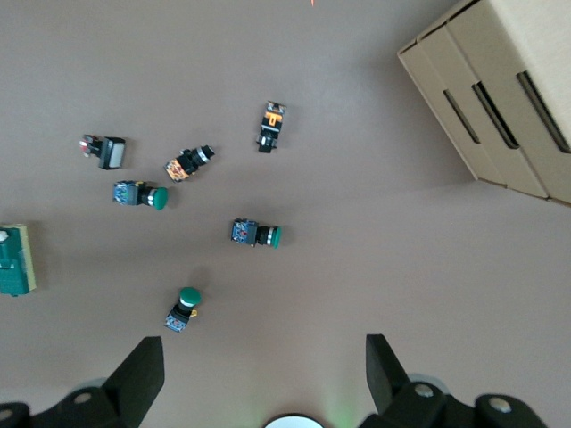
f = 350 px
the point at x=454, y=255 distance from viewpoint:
59.7 centimetres.
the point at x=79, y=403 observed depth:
10.0 centimetres.
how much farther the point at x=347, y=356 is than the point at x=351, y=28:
14.3 centimetres.
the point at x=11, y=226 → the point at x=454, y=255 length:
76.1 centimetres.
